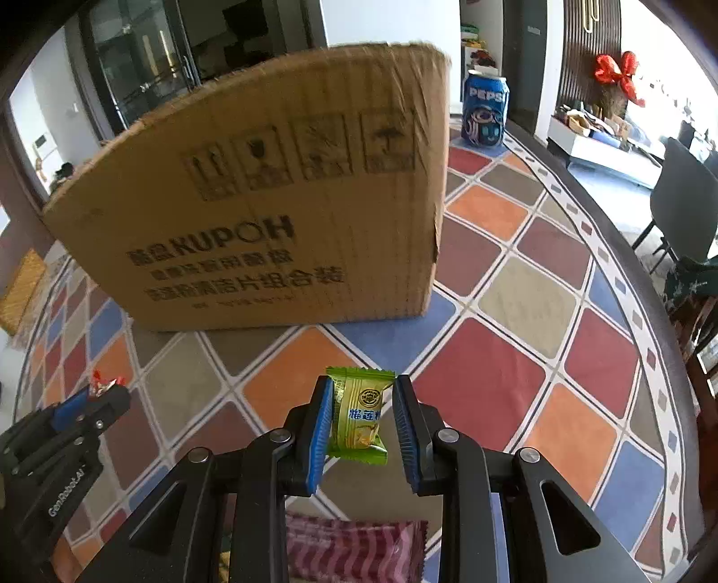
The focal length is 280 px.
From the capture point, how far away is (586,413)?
0.413 feet

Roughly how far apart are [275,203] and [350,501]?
0.483 ft

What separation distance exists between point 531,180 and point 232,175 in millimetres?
329

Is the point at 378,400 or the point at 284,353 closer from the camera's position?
the point at 378,400

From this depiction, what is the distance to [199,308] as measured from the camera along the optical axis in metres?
0.160

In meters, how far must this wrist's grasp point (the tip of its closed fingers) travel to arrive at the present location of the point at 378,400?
0.019

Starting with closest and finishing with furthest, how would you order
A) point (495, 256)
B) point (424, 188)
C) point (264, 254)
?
point (424, 188), point (264, 254), point (495, 256)

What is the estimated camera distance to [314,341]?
0.179 metres

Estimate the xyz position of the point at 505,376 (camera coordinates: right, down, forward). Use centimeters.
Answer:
(8.7, 4.1, 15.0)

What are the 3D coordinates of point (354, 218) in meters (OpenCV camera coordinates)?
(-0.003, -0.036, 0.106)

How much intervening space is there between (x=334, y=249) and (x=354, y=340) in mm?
73

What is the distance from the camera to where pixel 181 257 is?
0.118 m

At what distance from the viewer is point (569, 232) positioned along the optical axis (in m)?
0.213

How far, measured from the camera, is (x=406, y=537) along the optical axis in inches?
4.02

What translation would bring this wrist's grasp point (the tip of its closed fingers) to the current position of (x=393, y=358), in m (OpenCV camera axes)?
(0.018, -0.007, 0.037)

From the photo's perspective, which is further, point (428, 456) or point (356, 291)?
point (356, 291)

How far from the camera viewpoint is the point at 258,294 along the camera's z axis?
0.148 m

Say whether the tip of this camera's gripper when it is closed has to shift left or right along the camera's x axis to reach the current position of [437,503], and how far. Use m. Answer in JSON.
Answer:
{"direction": "right", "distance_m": 0.038}

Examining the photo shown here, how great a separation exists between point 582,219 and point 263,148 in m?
0.315

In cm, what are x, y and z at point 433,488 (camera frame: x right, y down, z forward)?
(1.9, 4.9, 6.3)

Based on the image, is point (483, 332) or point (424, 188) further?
point (483, 332)

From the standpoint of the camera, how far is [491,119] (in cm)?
27.2

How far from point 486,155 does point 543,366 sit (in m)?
0.290

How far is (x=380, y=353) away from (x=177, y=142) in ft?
0.502

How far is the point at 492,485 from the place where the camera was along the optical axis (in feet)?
0.203

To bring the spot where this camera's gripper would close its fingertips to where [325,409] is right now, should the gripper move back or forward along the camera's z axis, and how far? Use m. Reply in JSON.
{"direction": "back", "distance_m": 0.038}

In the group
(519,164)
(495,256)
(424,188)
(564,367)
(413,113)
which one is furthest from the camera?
(519,164)
